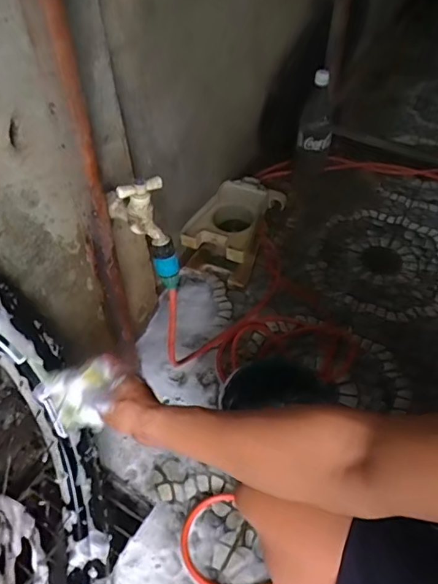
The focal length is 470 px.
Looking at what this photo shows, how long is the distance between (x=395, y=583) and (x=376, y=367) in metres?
0.535

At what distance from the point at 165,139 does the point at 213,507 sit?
668 millimetres

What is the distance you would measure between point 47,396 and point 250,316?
48.8cm

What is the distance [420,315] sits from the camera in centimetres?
101.4

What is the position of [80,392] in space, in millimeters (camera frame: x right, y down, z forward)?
(-178, 130, 605)

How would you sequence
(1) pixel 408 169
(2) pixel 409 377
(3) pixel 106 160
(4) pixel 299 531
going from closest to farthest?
1. (4) pixel 299 531
2. (3) pixel 106 160
3. (2) pixel 409 377
4. (1) pixel 408 169

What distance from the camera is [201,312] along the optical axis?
1.040 metres

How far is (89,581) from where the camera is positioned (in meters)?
0.653

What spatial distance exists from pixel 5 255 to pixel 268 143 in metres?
0.928

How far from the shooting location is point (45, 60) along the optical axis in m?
0.463

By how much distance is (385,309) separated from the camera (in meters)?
1.026

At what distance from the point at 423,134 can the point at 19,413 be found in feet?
4.669

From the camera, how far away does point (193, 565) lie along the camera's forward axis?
2.389ft

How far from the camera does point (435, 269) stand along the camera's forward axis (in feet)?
3.578

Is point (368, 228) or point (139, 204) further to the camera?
point (368, 228)

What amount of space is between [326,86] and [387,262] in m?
0.460

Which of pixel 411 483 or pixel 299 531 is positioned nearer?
pixel 411 483

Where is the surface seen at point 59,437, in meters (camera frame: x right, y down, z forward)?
(-0.225, 0.205, 0.664)

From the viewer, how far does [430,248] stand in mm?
1143

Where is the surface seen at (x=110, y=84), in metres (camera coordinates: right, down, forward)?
(-0.149, -0.285, 0.640)

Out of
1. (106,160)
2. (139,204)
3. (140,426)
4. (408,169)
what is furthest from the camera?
(408,169)

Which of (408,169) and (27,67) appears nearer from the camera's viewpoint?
(27,67)

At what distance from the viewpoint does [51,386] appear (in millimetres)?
633
